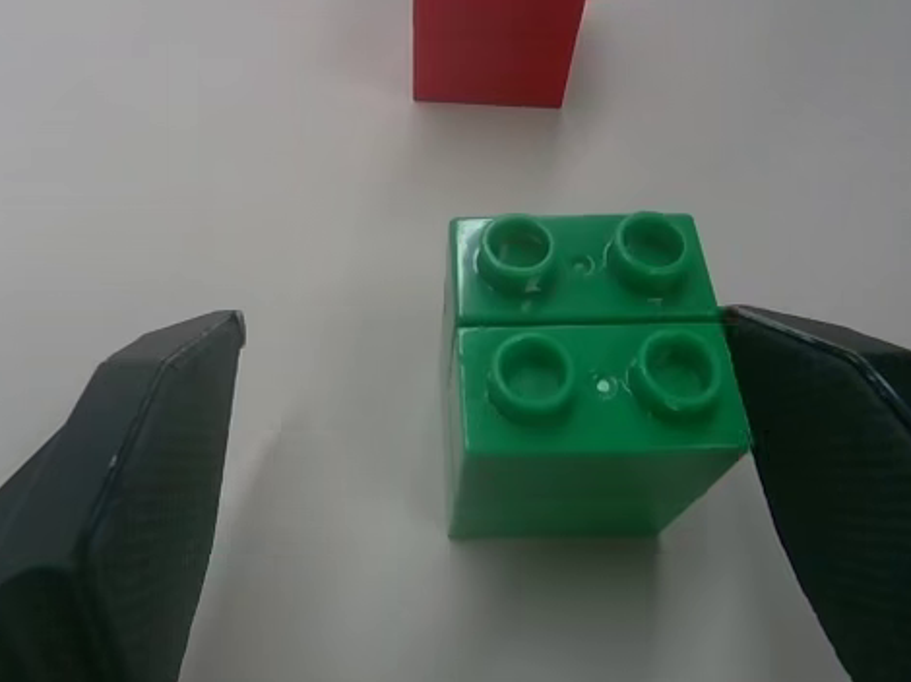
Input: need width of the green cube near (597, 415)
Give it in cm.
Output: roughly 3.2 cm
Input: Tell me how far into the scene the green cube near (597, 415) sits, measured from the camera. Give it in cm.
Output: I'd estimate 8.4 cm.
